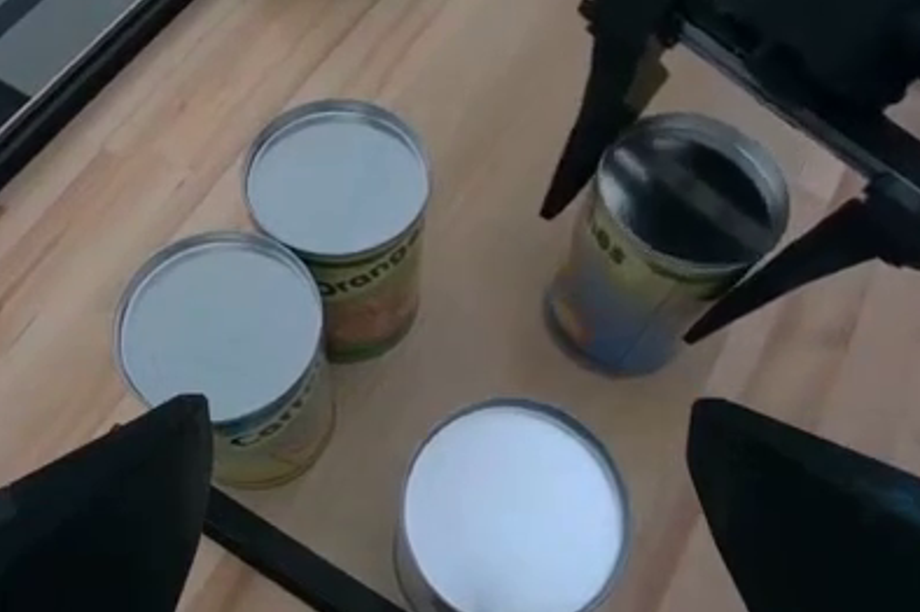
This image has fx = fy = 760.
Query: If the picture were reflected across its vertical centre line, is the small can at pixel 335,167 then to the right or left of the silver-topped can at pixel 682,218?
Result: right
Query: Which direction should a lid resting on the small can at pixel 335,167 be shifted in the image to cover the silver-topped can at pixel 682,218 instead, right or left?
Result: right
